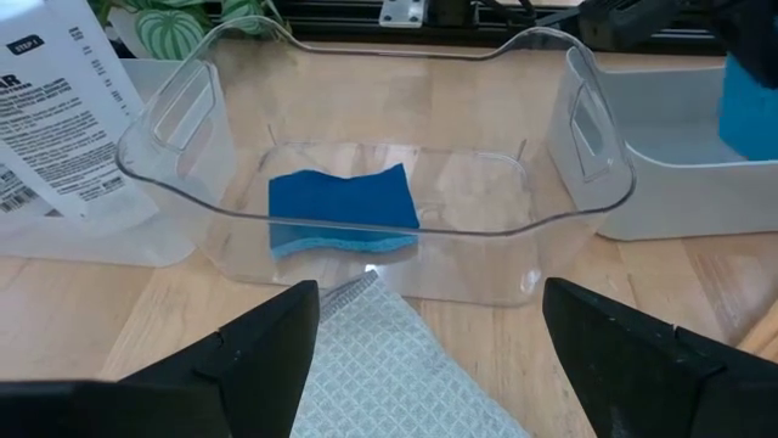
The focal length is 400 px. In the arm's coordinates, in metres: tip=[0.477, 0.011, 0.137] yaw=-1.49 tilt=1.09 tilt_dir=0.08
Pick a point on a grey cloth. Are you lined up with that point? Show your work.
Grey cloth: pixel (389, 370)
Going straight down, the gripper lands at: (413, 418)
Gap right in the image: about -0.012 m
Gap up in the image: about 0.024 m
Image right, in the arm's axes = (cos(yaw), sin(yaw)) = (cos(-1.49), sin(-1.49)) = (0.081, -0.997)
Image up, in the arm's axes = (-sin(yaw), cos(yaw)) = (0.997, 0.081)
Move = gap right * image right + gap up * image up = -0.012 * (0.081, -0.997) + 0.024 * (0.997, 0.081) = (0.023, 0.014) m
Goal = tip + move = (0.477, 0.011) + (0.023, 0.014) = (0.500, 0.025) m
Distance to move = sqrt(0.023^2 + 0.014^2) = 0.027 m
Lined up (within 0.02 m)? 0.027 >= 0.02, so no
